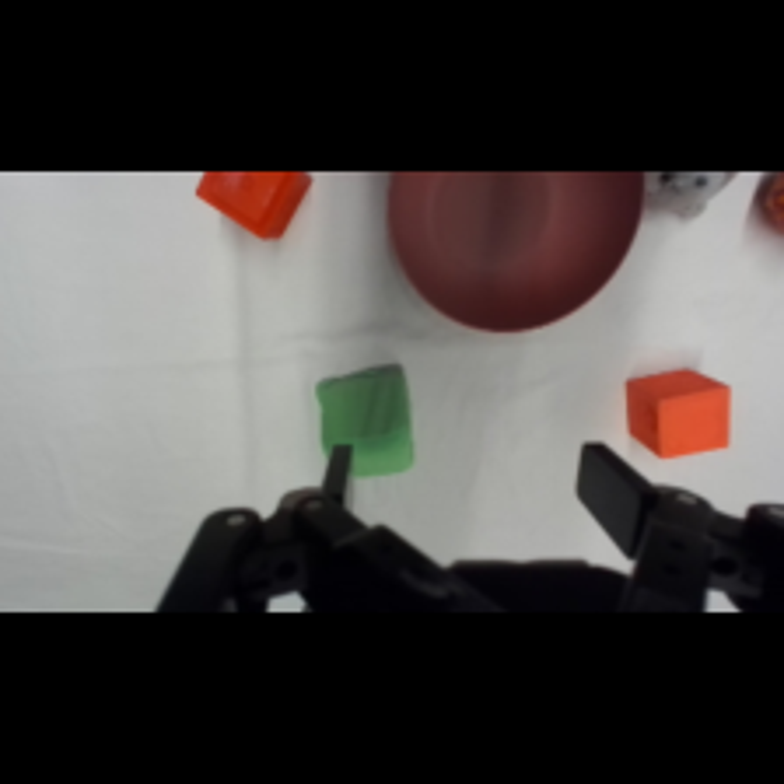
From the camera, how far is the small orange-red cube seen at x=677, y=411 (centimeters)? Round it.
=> 34 centimeters.
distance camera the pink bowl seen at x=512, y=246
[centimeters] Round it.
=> 35 centimeters.
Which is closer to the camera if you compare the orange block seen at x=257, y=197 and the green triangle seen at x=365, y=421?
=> The orange block.
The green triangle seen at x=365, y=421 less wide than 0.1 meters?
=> Yes.
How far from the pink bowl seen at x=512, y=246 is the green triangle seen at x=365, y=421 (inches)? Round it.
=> 8 inches.
